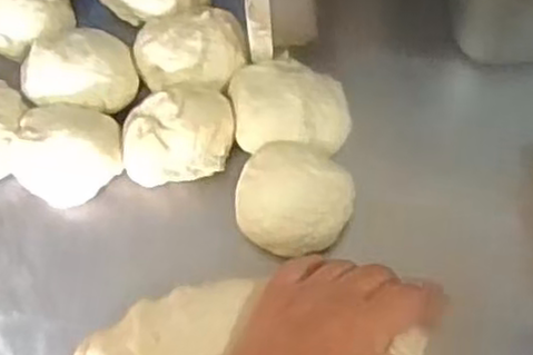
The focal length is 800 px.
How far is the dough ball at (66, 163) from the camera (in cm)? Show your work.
Edge pixels: (9, 161), (122, 161)
Actual span ≈ 7.1 cm
Apparent span = 122 - 9 = 113 px
Distance = focal length × actual span / apparent span = 800 × 7.1 / 113 = 50.3 cm
